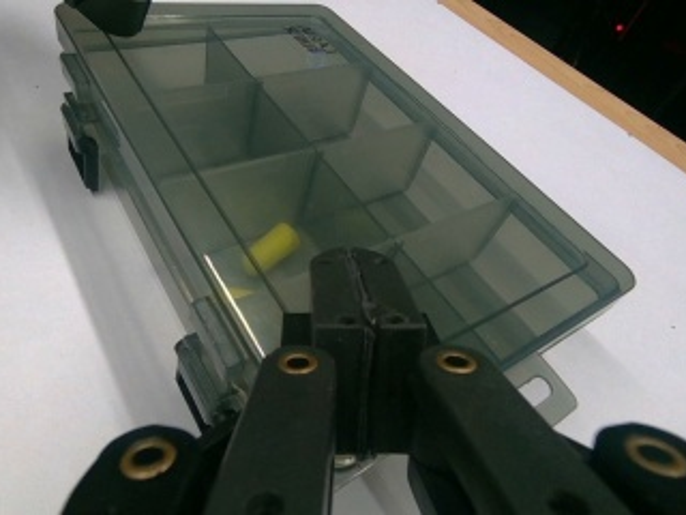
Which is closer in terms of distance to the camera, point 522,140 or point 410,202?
point 410,202

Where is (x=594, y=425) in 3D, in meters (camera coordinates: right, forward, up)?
(0.092, 0.178, -0.062)

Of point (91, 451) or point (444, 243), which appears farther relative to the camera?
point (444, 243)

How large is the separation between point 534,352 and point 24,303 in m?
0.16

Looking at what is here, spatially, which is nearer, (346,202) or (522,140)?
(346,202)

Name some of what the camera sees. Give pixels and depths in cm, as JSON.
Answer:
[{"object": "small yellow cylinder", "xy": [271, 249], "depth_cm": 17.5}, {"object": "box", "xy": [305, 162], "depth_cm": 17.2}]

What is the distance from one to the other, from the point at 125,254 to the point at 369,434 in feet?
0.42

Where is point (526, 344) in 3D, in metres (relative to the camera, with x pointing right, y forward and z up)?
(0.052, 0.136, -0.025)

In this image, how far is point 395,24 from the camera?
37.0 cm

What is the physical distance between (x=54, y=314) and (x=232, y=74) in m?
0.12

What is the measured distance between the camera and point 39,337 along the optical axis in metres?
0.14

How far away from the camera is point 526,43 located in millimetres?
464

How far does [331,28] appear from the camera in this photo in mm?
240

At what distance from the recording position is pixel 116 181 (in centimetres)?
17.2

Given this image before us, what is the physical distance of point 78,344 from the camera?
144 millimetres

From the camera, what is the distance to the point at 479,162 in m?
0.20

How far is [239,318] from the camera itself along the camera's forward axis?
0.10m

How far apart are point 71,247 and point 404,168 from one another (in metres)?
0.14
